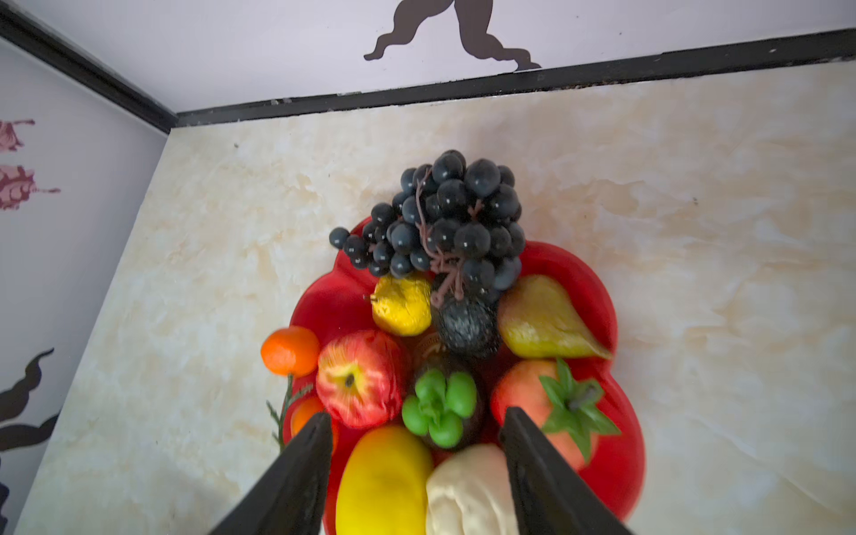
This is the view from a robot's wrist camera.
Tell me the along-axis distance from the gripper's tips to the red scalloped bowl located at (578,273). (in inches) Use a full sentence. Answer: The gripper's remaining advance to be level with the red scalloped bowl located at (578,273) is 4.2 in.
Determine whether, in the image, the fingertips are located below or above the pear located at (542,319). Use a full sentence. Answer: The fingertips appear below the pear located at (542,319) in the image.
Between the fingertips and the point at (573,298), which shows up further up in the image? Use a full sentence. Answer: In the image, the point at (573,298) appears further up.
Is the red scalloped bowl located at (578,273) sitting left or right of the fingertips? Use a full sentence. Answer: Compared with the jaws, the red scalloped bowl located at (578,273) is off to the right.
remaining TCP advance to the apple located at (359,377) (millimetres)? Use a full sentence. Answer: The remaining forward travel before the fingers are even with the apple located at (359,377) is 90 mm.
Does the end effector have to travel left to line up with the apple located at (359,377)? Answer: Yes
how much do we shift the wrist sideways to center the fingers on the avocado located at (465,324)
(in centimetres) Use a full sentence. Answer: Lining my fingers up with the avocado located at (465,324) takes a sideways move of 3.2 cm right.
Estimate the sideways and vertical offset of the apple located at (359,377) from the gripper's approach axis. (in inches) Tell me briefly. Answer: The gripper should go 1.6 in left and 3.0 in down.
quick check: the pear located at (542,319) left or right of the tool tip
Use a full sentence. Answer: With respect to the fingers, the pear located at (542,319) is located on the right.
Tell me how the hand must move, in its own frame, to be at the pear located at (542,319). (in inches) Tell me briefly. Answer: Shift 2.9 in right, 0.9 in down and 3.3 in forward.
